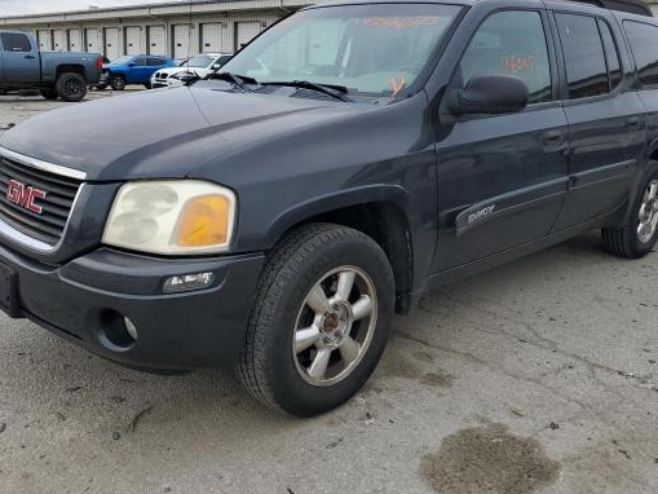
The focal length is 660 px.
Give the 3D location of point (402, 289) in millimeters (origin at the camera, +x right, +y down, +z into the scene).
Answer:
(334, 189, 3005)

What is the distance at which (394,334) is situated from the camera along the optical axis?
3536mm

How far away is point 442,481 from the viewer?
234cm

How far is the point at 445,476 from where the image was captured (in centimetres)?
237

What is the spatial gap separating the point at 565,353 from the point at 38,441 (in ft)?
8.03

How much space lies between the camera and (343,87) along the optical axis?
3.09 meters

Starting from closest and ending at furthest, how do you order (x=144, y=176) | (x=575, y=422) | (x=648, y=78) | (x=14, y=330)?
(x=144, y=176), (x=575, y=422), (x=14, y=330), (x=648, y=78)

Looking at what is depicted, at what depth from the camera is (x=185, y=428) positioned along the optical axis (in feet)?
8.61

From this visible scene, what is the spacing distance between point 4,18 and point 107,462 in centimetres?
5922

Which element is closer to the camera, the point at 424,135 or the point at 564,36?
the point at 424,135

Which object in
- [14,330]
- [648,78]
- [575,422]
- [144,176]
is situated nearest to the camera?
[144,176]

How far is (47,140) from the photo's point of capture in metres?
2.63

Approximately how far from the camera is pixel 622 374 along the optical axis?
10.4 ft

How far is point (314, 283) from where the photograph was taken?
2.46m

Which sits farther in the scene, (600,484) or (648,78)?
(648,78)

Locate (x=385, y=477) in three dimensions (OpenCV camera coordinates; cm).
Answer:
(20, 81, 236)

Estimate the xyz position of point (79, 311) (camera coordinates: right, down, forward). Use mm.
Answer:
(-841, 215, 2256)

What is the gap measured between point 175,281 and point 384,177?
0.97 m

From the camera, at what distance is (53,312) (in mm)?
2352

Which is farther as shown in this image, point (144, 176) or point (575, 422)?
point (575, 422)

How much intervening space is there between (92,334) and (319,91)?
1500mm

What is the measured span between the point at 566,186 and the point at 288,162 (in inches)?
79.5

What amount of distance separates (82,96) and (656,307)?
58.7 feet
